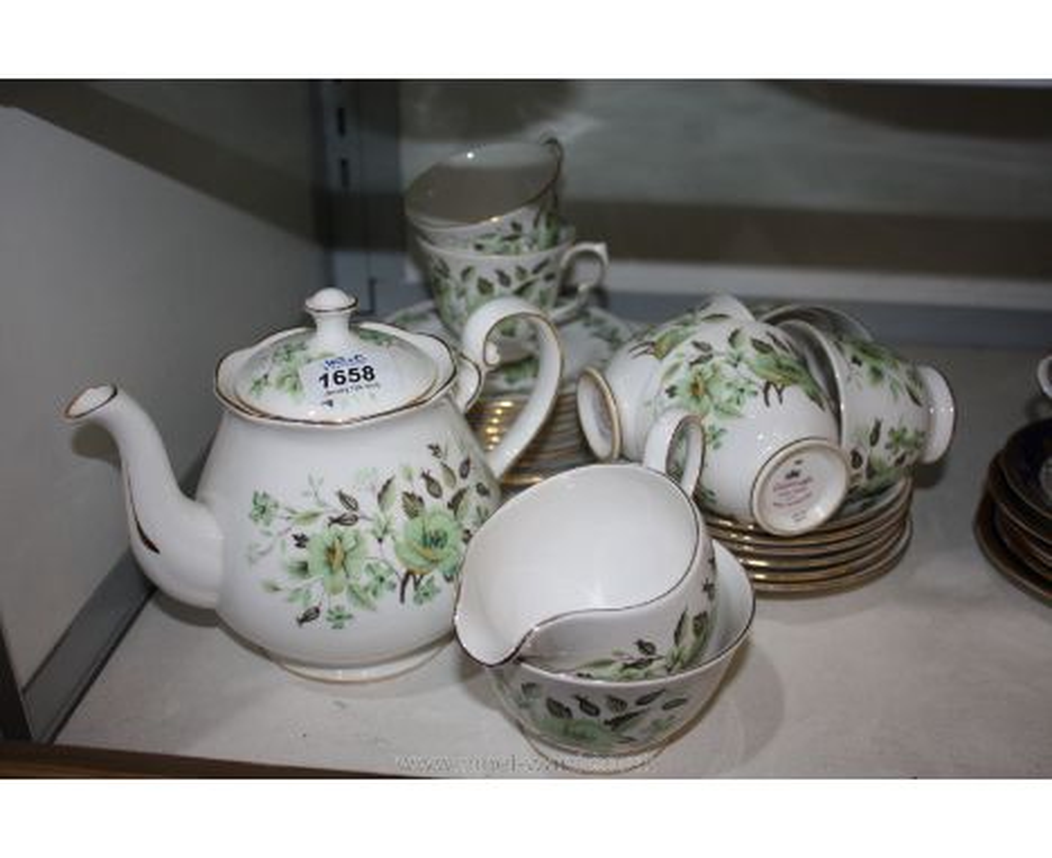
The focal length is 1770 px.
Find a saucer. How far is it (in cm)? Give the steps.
Location: (520, 376)
Opposite edges: (385, 320), (619, 347)
Apparent size = √((619 − 385)² + (347 − 320)²) = 236 px
Actual size ≈ 13.9 cm
Depth = focal length × actual size / apparent size = 1770 × 13.9 / 236 = 104.2 cm
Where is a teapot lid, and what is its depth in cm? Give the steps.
Location: (333, 367)
Opposite edges: (234, 376), (434, 362)
Apparent size = √((434 − 234)² + (376 − 362)²) = 200 px
Actual size ≈ 9.0 cm
Depth = focal length × actual size / apparent size = 1770 × 9.0 / 200 = 79.7 cm
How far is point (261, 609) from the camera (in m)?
0.806
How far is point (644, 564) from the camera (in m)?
0.846
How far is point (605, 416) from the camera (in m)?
0.924
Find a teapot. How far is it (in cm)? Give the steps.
Location: (331, 484)
Opposite edges: (156, 582), (560, 353)
Apparent size = √((560 − 156)² + (582 − 353)²) = 464 px
Actual size ≈ 21.0 cm
Depth = focal length × actual size / apparent size = 1770 × 21.0 / 464 = 80.1 cm
